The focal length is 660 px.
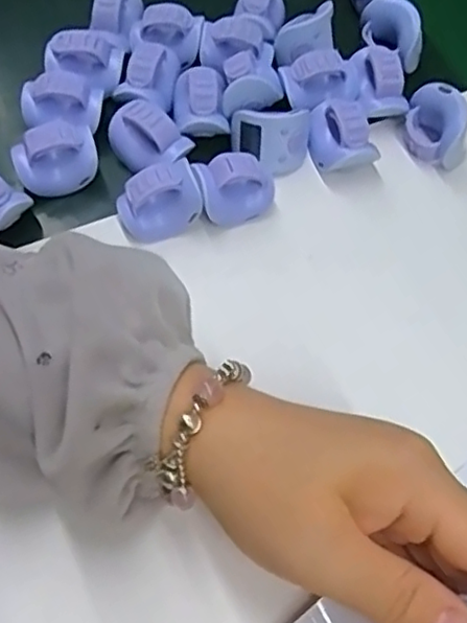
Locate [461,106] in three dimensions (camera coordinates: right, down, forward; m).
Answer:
(0.115, -0.103, 0.346)

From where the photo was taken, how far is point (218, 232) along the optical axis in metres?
0.34

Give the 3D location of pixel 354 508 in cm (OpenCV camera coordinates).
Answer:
(3.8, 6.2, 20.4)

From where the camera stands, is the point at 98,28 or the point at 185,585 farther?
the point at 98,28

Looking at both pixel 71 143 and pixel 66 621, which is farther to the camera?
pixel 71 143

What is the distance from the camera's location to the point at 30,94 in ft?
1.12

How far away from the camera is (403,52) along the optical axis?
382 millimetres

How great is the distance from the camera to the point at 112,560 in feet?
0.84

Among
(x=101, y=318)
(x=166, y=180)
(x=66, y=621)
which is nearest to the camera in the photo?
(x=101, y=318)

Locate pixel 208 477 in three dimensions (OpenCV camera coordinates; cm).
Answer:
(-0.8, 5.5, 21.7)

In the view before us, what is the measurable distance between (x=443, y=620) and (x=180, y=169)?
21.7cm

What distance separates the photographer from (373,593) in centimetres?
19.6

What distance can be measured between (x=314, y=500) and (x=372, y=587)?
0.03m

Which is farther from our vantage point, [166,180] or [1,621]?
[166,180]

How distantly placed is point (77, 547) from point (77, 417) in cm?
7.5

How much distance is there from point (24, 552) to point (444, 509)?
0.533 feet

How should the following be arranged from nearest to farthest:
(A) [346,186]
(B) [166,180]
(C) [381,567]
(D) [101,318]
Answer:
(C) [381,567] → (D) [101,318] → (B) [166,180] → (A) [346,186]

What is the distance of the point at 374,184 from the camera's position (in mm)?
353

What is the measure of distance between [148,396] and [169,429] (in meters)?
0.01

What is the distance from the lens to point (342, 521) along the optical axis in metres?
0.20

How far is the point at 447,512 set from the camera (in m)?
0.20

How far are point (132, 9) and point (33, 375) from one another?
0.822 ft

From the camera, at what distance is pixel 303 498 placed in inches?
7.94
